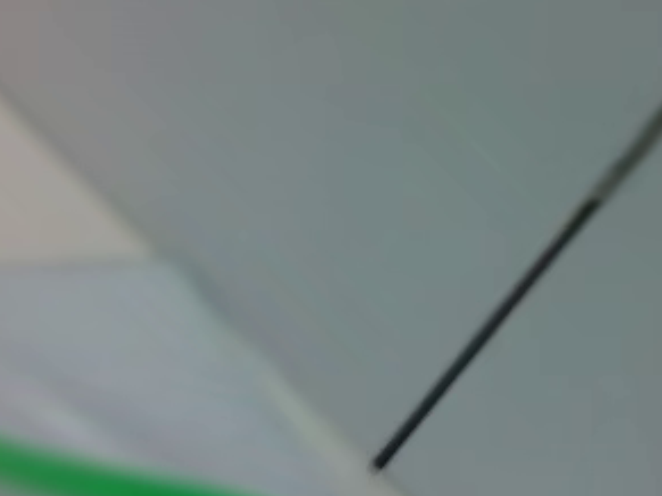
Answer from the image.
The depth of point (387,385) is 44.2 cm.
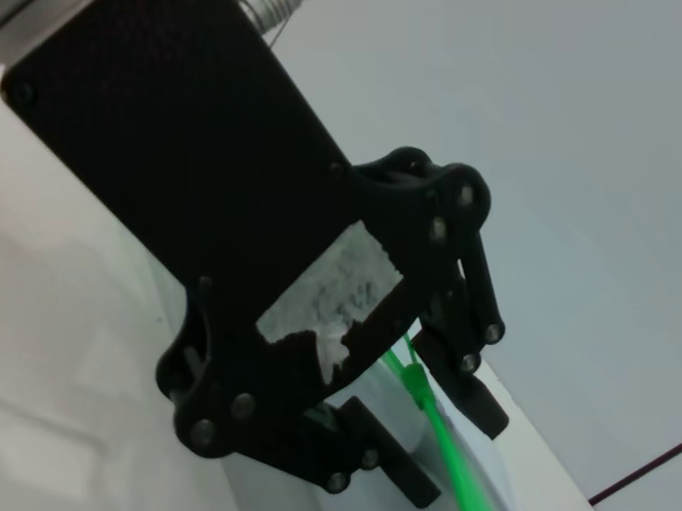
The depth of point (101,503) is 25.4 cm.
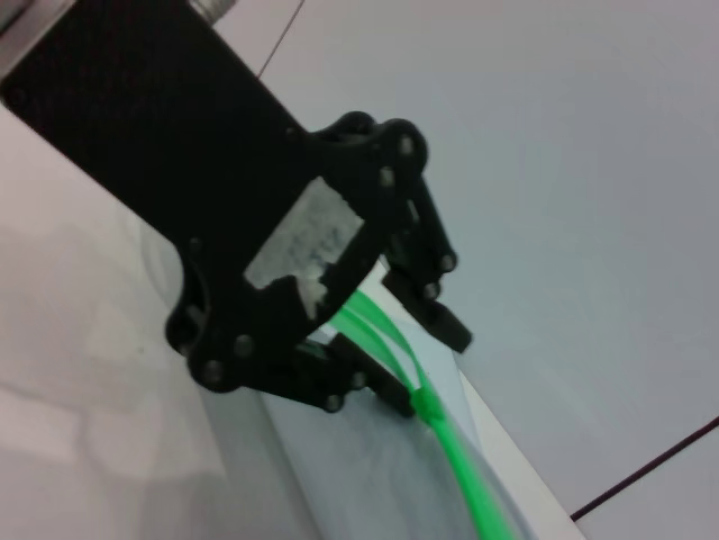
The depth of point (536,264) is 41.7 cm.
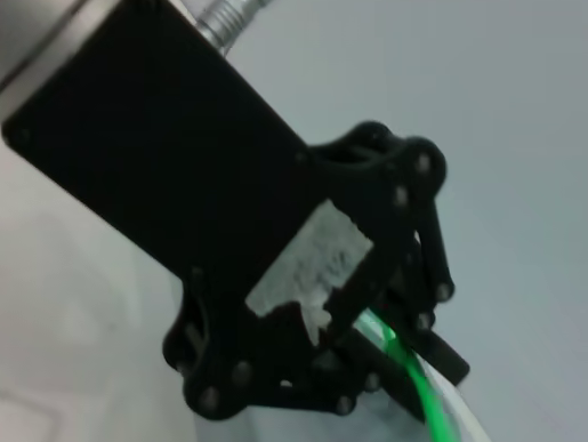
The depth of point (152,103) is 13.8 cm.
